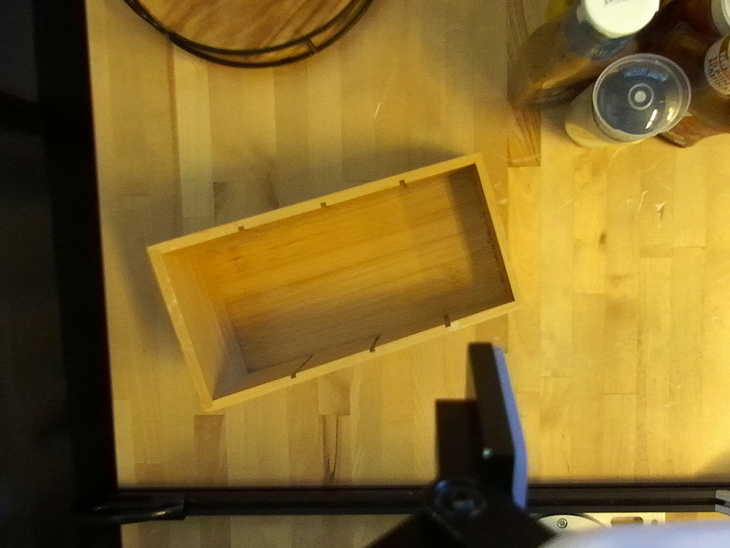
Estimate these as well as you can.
Query: What's the camera depth reading for the surface at (391, 408)?
Result: Approximately 24.3in
Query: The surface at (354, 265) and the surface at (193, 508): distance?
Result: Approximately 10.2in
Query: What's the camera depth reading for the surface at (121, 283)?
Result: Approximately 24.9in
Query: How far from the surface at (391, 408) is the surface at (559, 176)?
Result: Approximately 9.8in
Query: Is the gap between the camera and the surface at (240, 16) smaller than 60in? Return a boolean.
Result: True
Query: Looking at this photo, what's the depth of the surface at (639, 218)?
Result: Approximately 23.1in
